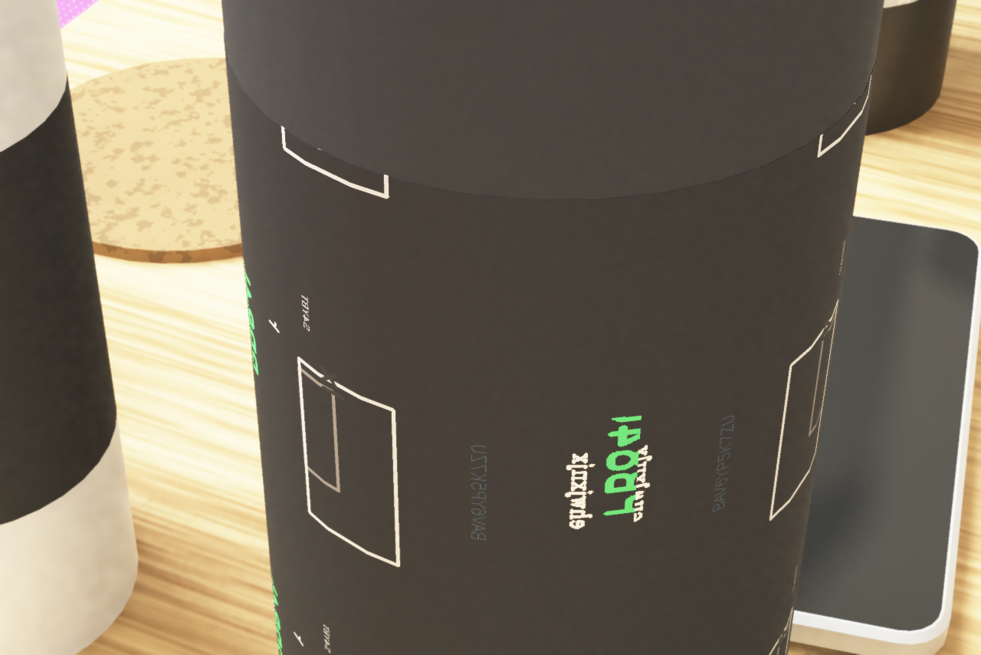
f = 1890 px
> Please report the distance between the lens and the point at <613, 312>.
234 mm or so.
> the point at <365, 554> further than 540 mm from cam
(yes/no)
no
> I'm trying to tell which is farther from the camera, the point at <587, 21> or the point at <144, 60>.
That would be the point at <144, 60>.
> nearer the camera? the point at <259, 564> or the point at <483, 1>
The point at <483, 1> is closer.
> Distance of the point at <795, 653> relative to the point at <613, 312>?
I'd say 162 mm.
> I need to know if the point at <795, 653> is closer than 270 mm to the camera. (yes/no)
no
